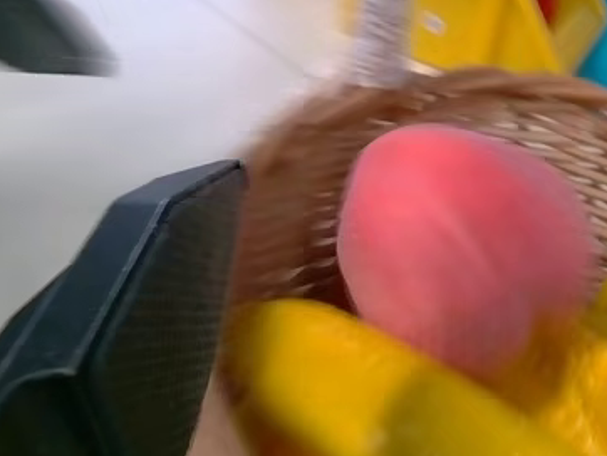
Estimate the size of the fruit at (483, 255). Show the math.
Real size ≈ 7.6 cm
Edge pixels: (349, 183), (581, 308)
Size in the image = √((581 − 349)² + (308 − 183)²) = 264 px
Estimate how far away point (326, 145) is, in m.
0.221
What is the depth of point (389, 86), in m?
0.224
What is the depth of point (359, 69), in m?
0.218
